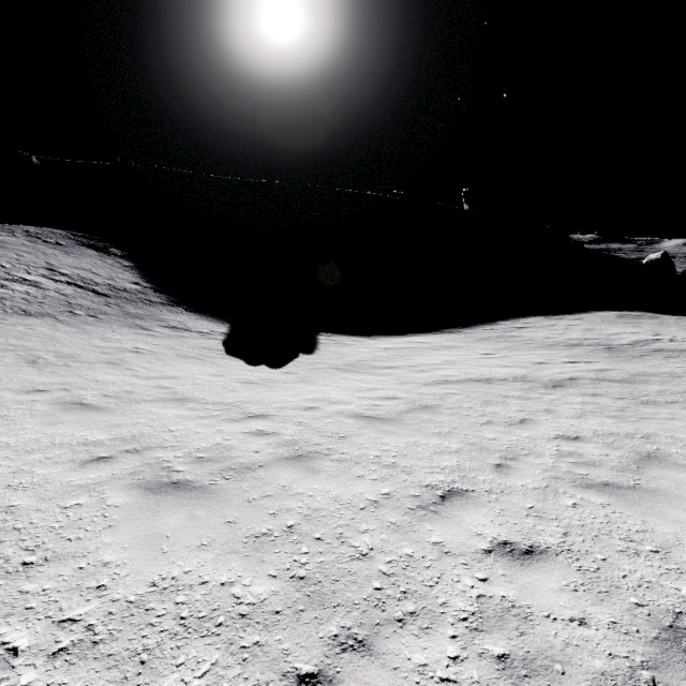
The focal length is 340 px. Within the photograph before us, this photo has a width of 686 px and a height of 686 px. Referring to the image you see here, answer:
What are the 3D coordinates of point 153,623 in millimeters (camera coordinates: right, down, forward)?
(-1356, 2009, 2459)

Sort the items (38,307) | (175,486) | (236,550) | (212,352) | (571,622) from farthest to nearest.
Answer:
(38,307) → (212,352) → (175,486) → (236,550) → (571,622)

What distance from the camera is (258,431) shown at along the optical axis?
20.1 ft

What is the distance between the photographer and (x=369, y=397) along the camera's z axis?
368 inches

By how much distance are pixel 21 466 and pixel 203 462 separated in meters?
2.21

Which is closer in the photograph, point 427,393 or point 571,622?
point 571,622

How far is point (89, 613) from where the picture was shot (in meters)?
2.50

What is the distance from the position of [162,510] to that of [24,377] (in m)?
7.17

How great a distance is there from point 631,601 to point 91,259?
110ft

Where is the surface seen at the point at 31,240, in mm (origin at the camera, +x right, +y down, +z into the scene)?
(-24497, -8053, 26984)

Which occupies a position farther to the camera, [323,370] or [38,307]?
[38,307]

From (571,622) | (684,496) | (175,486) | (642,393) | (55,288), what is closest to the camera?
(571,622)

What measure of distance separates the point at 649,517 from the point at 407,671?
3667 mm

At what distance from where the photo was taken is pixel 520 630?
2.54 meters

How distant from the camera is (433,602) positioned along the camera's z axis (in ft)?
9.07

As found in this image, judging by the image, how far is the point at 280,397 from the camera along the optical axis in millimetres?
8875

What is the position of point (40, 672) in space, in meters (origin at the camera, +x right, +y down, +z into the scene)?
(-1.84, 2.01, 2.09)

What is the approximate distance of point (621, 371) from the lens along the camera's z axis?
40.9 feet

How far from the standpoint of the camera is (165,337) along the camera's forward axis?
15.4 meters

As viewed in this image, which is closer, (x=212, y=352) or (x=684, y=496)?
(x=684, y=496)

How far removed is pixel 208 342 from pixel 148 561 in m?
13.5

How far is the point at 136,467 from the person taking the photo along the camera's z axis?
180 inches

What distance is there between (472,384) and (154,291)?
22.2m
